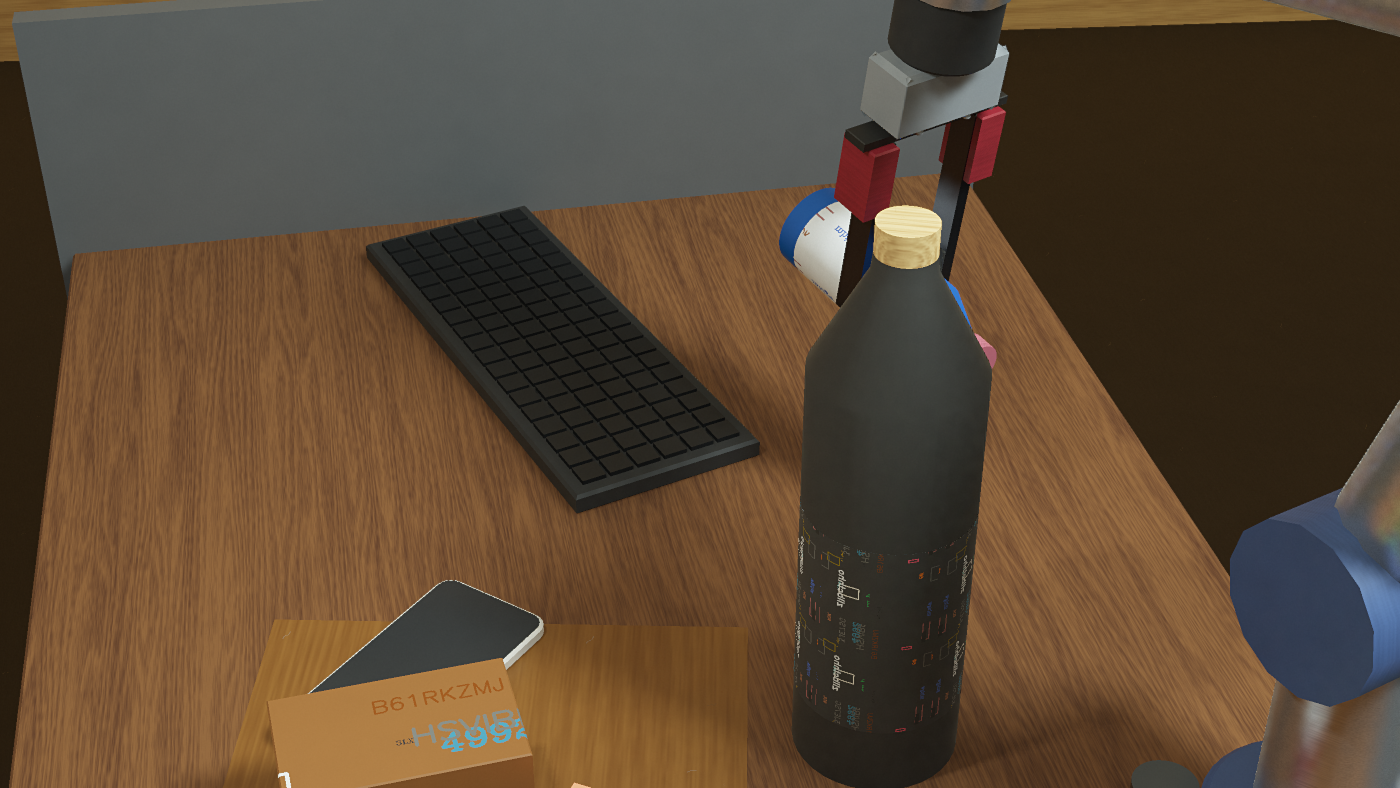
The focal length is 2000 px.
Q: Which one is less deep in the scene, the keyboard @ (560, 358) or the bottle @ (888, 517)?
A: Between the keyboard @ (560, 358) and the bottle @ (888, 517), the one closer to the camera is the bottle.
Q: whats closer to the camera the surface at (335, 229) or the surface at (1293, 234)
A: Checking the surface at (335, 229) against the surface at (1293, 234), the one with less depth is the surface at (335, 229).
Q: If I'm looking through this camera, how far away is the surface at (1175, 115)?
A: In camera coordinates, the surface at (1175, 115) has a depth of 3.19 metres.
